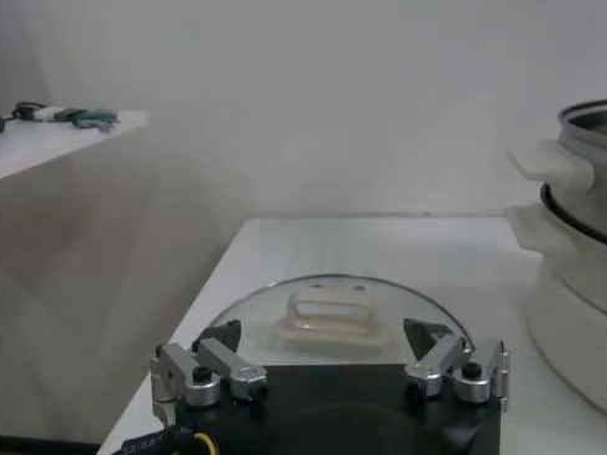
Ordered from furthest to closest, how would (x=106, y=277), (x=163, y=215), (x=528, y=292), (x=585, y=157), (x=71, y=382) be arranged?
(x=71, y=382)
(x=106, y=277)
(x=163, y=215)
(x=528, y=292)
(x=585, y=157)

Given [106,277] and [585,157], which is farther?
[106,277]

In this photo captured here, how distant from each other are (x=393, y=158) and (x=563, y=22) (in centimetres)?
30.0

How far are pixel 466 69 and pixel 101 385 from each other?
40.72 inches

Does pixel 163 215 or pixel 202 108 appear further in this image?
pixel 163 215

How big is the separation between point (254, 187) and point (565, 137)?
508mm

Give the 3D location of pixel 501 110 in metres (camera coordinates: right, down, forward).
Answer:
(0.309, -0.182, 0.633)

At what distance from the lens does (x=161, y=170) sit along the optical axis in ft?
2.452

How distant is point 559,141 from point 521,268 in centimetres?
23.6

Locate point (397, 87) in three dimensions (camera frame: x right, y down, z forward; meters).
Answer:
(0.148, -0.221, 0.641)

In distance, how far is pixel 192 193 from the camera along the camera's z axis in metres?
0.756

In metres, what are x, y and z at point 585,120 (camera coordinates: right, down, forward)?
(0.276, -0.105, 0.395)

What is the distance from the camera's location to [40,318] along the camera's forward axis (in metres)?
0.924

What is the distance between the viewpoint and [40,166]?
2.545ft

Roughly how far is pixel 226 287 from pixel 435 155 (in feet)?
1.316

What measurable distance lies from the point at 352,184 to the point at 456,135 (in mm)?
186

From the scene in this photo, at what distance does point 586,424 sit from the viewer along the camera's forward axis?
1.045 ft

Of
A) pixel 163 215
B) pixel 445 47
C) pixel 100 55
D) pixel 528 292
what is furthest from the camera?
pixel 163 215

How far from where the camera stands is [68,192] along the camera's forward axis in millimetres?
789

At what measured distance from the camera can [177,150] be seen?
0.730 meters

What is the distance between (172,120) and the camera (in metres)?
0.711

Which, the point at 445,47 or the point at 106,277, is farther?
the point at 106,277

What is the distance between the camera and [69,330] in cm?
92.5
